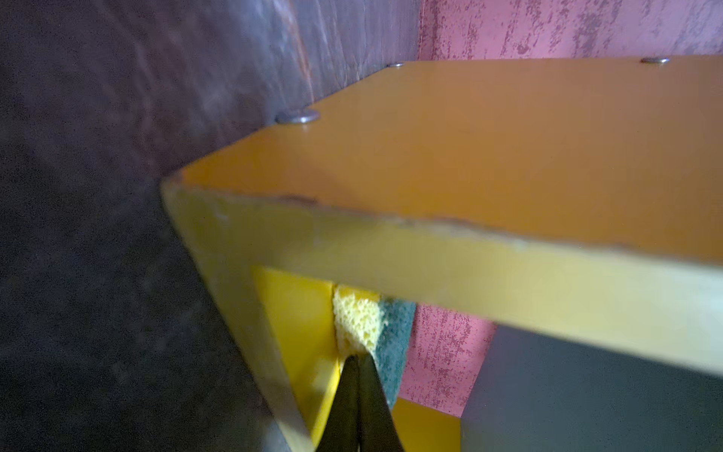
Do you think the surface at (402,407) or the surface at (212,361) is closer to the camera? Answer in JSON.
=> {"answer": "surface at (212,361)"}
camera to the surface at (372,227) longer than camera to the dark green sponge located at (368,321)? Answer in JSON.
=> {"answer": false}
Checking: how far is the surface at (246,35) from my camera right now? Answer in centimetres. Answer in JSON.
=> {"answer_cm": 5.1}
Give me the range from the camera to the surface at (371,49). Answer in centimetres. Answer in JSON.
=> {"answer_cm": 13.0}
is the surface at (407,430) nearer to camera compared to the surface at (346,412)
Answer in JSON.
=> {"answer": false}
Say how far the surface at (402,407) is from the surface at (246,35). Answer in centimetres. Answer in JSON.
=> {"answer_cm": 53.3}
